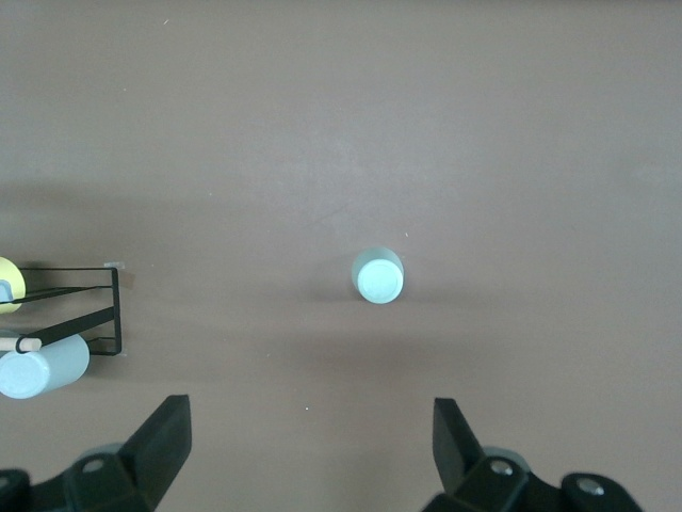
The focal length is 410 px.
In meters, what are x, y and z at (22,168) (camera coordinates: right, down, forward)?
(-0.472, -0.132, 0.600)

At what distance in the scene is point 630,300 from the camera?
58.2cm

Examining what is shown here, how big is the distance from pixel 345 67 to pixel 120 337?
513 mm

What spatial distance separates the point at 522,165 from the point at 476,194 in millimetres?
74

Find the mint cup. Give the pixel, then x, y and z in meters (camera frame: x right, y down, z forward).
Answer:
[377, 278], at (0.042, 0.026, 0.507)

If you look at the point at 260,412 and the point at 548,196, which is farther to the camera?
the point at 260,412

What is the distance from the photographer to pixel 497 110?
564 mm

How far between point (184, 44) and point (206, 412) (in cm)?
53.7

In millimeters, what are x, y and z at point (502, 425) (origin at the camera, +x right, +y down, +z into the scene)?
(235, 248, 608)

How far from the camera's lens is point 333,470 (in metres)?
0.63

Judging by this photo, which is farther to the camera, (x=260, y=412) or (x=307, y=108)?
(x=260, y=412)

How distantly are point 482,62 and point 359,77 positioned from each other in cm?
16.8

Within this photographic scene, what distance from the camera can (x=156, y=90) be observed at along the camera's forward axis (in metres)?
0.58

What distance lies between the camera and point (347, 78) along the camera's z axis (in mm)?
569

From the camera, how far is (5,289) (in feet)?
1.63

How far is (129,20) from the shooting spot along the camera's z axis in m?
0.57

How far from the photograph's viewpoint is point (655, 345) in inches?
23.11
